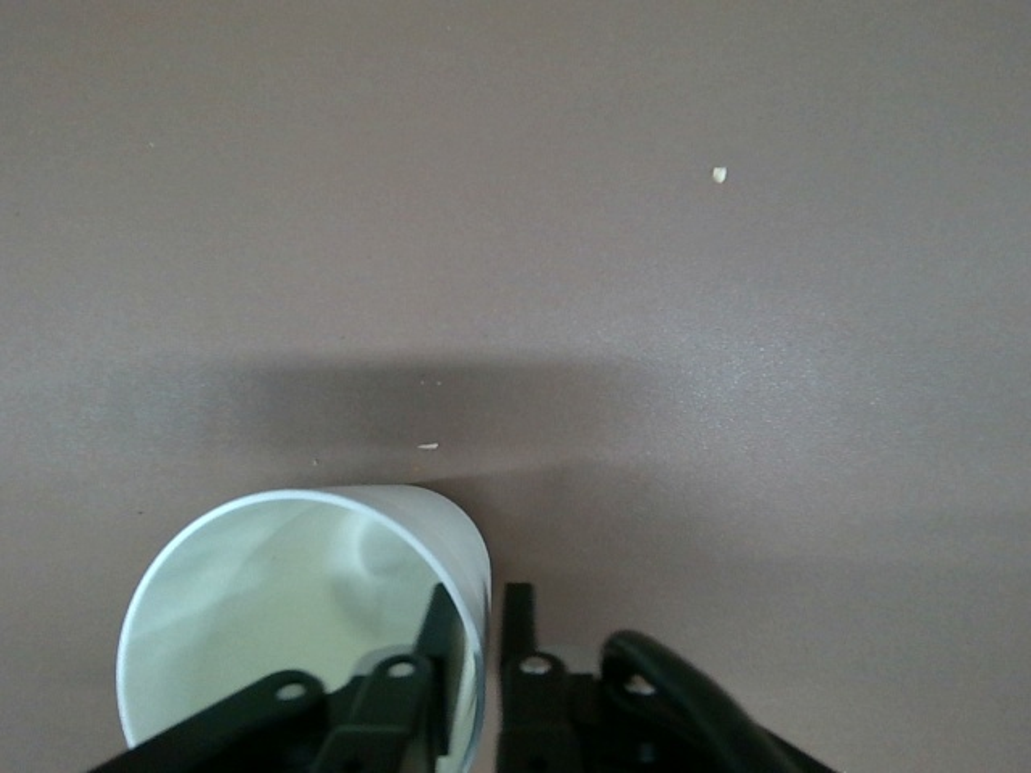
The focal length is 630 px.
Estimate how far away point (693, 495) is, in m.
0.196
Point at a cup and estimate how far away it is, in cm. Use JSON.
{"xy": [310, 580], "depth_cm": 19.1}
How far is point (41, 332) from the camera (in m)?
0.217
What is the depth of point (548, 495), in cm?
20.0
